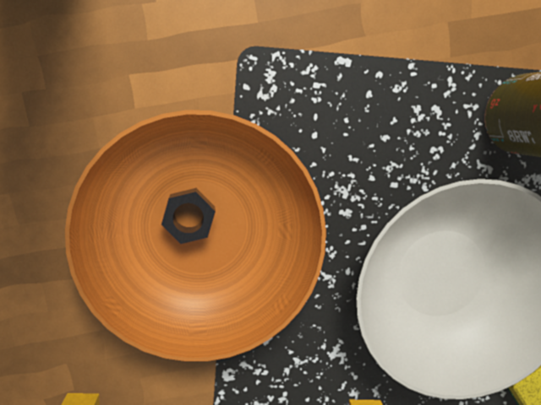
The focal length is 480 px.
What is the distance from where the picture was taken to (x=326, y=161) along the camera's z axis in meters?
0.408

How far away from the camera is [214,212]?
37.8 cm

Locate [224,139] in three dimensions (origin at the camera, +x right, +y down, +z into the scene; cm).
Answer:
(-3.6, -4.9, 37.2)

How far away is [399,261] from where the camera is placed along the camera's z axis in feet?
1.407

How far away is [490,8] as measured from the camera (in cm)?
40.4

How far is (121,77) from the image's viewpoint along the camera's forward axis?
14.70 inches

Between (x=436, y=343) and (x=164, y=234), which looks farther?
(x=436, y=343)

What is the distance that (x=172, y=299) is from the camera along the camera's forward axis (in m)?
0.400

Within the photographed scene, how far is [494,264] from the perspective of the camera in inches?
17.33

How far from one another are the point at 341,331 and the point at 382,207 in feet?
0.387

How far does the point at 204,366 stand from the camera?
16.87 inches

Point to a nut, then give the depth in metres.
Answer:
(188, 231), 0.383 metres

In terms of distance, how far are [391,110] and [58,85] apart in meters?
0.271

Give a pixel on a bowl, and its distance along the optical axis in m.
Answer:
(206, 276), 0.408 m

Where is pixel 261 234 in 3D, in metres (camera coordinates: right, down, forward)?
(-0.008, 0.028, 0.406)

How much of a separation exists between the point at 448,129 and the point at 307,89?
0.414 ft

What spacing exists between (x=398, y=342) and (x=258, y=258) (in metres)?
0.142
